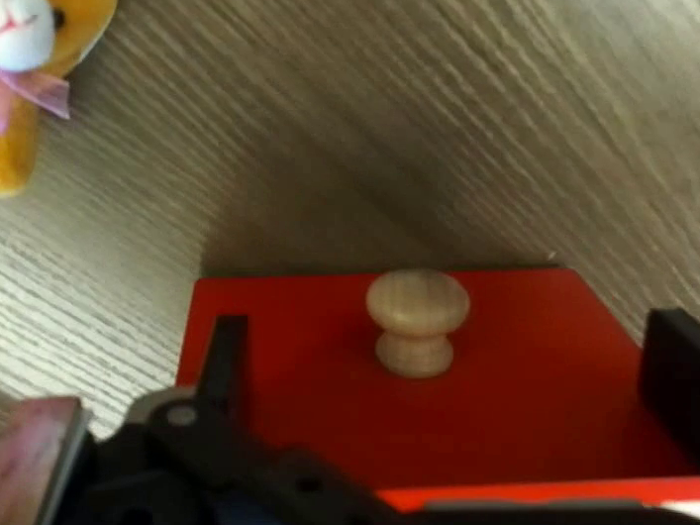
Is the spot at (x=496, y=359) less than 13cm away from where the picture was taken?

No

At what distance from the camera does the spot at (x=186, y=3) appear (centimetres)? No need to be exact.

18cm

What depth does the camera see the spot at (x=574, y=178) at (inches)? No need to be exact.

9in

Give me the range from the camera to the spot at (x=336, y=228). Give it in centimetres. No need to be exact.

22cm

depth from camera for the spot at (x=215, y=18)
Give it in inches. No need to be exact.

7in

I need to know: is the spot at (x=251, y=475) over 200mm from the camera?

No

